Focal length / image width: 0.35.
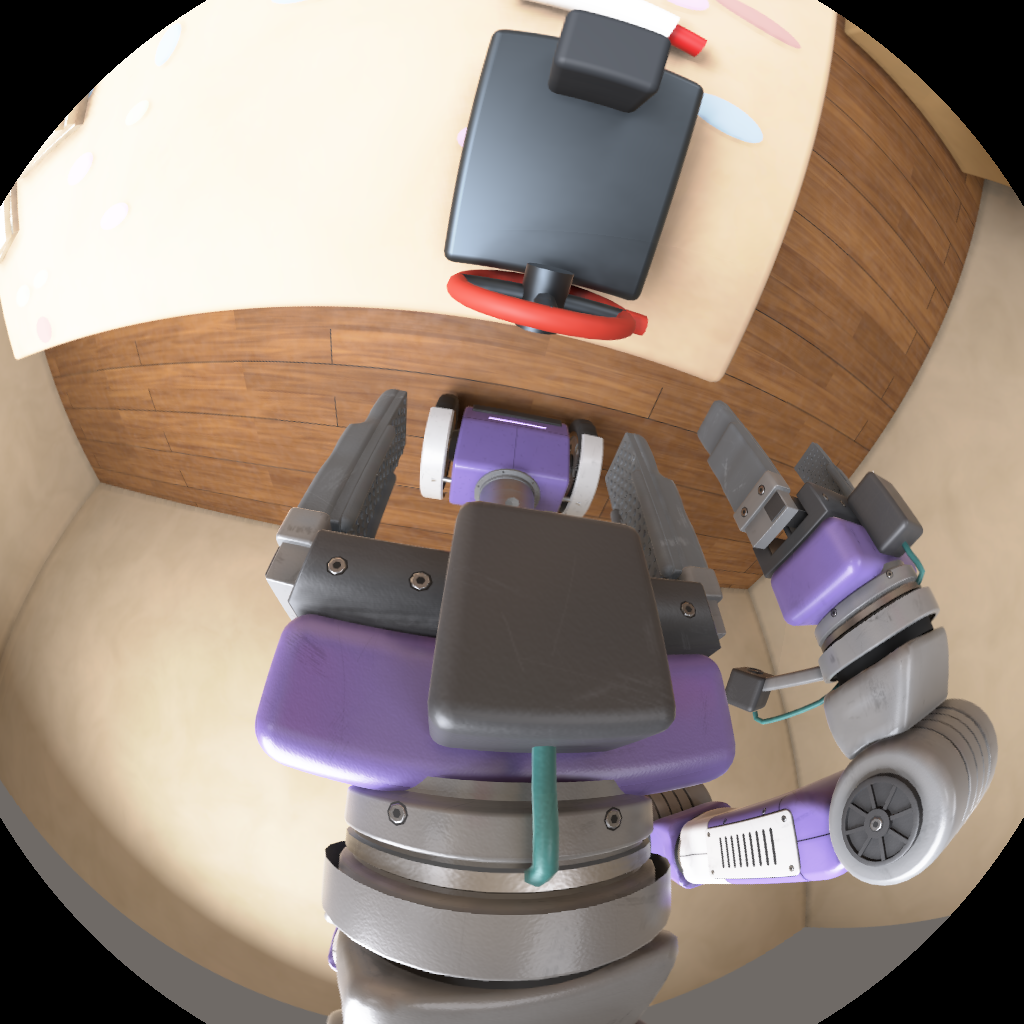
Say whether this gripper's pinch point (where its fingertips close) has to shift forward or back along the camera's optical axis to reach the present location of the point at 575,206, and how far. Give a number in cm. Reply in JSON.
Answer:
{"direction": "forward", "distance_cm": 5.8}

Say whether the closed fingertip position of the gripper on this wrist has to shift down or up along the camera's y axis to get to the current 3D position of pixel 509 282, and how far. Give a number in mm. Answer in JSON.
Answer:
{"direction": "up", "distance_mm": 138}

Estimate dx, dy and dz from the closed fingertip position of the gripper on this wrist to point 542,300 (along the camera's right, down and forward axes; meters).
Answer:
(0.019, -0.104, 0.051)

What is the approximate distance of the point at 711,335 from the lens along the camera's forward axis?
0.36 metres

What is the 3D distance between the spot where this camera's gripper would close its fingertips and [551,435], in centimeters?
96.9

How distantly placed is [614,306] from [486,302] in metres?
0.12

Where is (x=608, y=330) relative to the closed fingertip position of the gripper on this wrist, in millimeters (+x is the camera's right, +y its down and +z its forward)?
(60, -81, 47)

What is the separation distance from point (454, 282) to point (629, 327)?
123mm

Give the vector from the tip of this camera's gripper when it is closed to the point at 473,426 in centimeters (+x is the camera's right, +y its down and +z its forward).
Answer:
(-11.7, -22.4, 90.2)

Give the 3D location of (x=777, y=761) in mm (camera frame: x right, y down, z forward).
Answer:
(1499, 1409, 1282)

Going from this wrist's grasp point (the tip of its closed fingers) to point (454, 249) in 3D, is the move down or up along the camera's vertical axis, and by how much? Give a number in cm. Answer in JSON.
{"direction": "up", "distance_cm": 18.7}

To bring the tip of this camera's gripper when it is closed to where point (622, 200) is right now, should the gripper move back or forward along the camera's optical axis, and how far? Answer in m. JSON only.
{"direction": "forward", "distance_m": 0.050}

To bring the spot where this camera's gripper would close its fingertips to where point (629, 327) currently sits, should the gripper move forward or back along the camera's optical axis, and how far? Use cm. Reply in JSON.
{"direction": "forward", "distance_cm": 6.0}

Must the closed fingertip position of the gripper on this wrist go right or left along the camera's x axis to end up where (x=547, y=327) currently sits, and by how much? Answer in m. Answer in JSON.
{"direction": "right", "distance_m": 0.020}

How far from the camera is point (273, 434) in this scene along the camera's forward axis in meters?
1.34

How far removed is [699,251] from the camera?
0.948ft

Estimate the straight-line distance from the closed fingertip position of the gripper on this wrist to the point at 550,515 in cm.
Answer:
10.3

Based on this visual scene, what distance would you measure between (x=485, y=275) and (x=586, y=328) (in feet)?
0.41

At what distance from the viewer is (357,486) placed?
3.81 inches

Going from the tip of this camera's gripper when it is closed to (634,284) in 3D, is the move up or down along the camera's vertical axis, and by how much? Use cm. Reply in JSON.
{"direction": "up", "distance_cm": 16.6}
